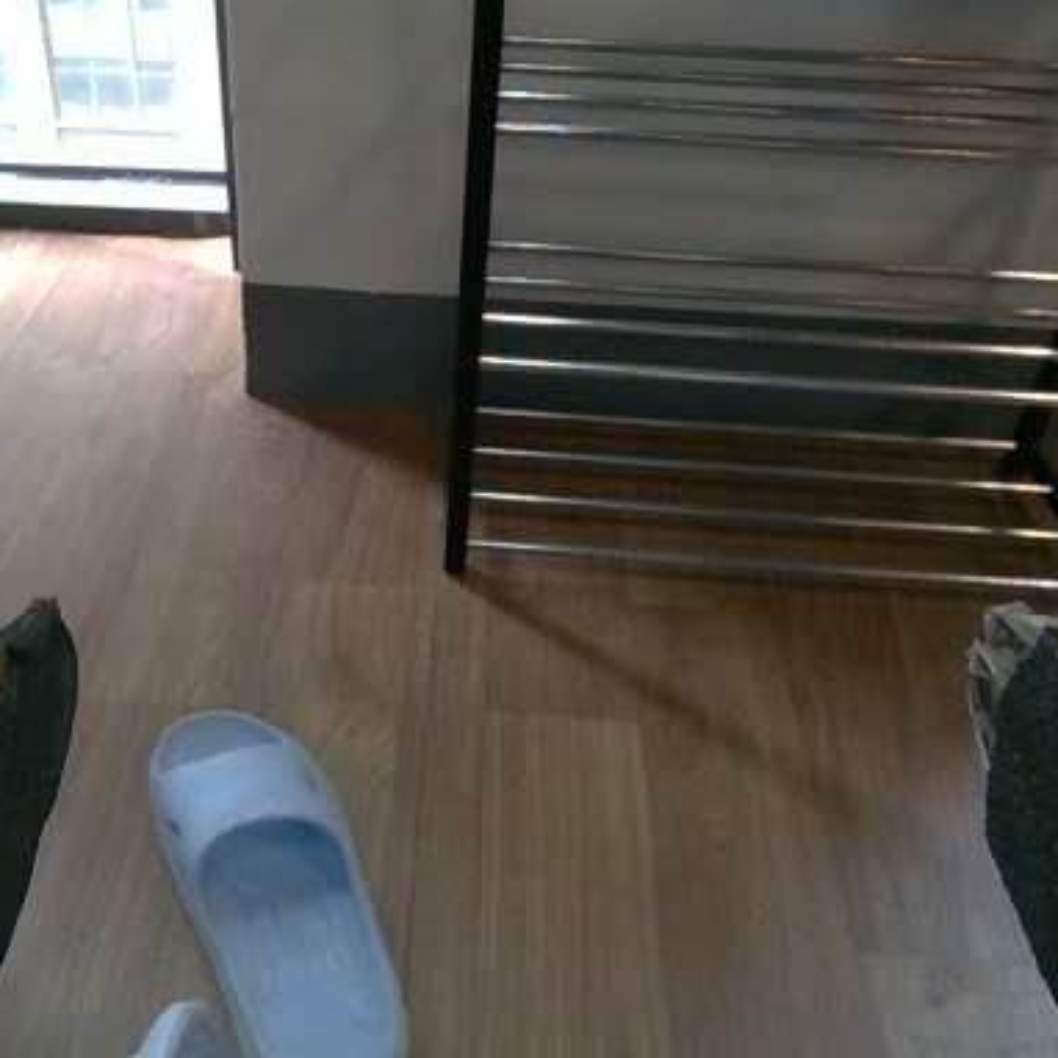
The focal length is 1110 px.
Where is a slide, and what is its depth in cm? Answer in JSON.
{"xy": [272, 895], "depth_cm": 60.8}
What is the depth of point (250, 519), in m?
0.875
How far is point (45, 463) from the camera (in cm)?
93.5
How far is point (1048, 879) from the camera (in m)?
0.086
